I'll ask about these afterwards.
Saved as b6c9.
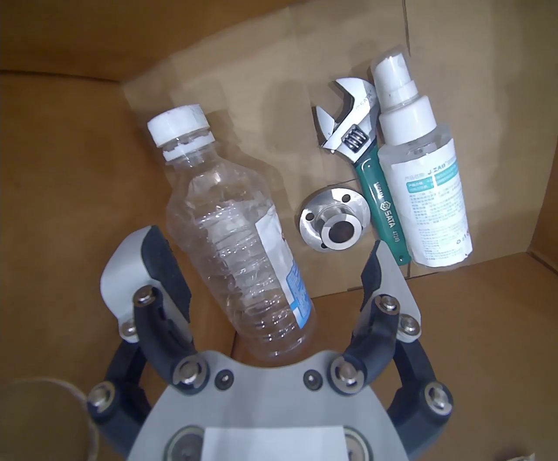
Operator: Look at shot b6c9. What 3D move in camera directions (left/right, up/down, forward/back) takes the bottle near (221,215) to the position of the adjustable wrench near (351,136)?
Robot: right: 77 mm, up: 52 mm, forward: 23 mm
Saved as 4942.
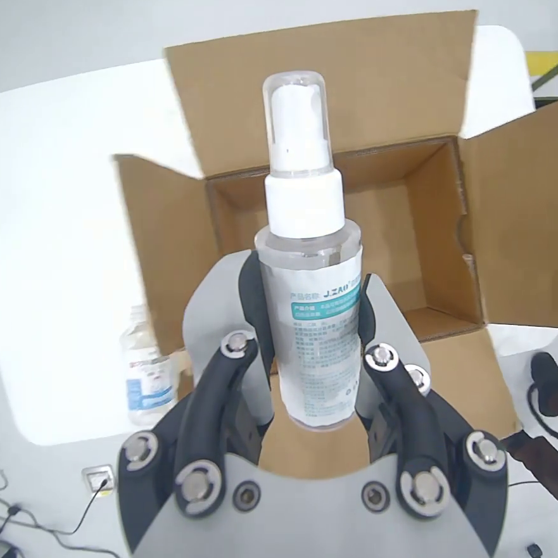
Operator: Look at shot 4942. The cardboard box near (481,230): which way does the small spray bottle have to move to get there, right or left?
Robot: right
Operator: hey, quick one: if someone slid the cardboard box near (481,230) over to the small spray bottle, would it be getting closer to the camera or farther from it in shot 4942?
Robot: closer
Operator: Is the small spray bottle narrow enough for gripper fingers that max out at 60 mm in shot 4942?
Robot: yes
